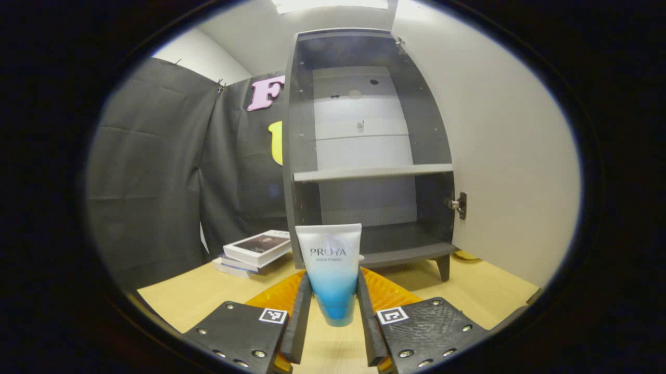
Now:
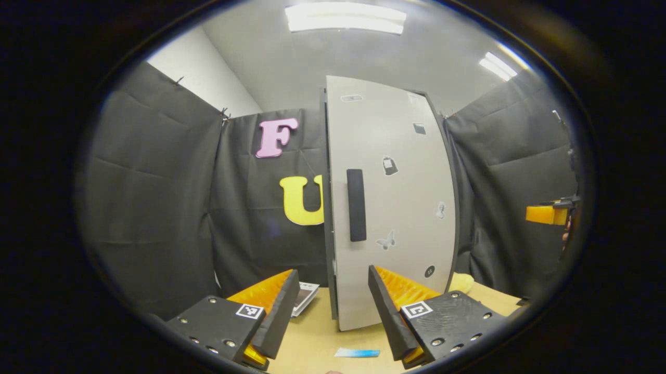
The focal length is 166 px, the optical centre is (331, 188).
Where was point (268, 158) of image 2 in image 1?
[259, 110]
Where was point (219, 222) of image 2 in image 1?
[208, 175]
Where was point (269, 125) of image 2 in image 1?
[261, 84]
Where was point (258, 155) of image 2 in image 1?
[249, 108]
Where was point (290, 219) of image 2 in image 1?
[277, 161]
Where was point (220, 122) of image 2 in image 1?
[216, 90]
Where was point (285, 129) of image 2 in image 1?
[276, 84]
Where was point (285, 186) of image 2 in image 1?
[274, 130]
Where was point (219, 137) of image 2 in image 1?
[214, 102]
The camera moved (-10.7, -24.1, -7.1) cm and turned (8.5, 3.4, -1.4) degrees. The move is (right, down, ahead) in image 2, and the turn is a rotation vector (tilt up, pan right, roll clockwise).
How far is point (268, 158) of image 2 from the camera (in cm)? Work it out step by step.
Match in image 1: (259, 110)
Lens distortion: too large to triangulate
Depth ≈ 104.2 cm
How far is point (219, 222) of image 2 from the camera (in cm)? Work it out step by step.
Match in image 1: (208, 175)
Lens distortion: too large to triangulate
Depth ≈ 88.0 cm
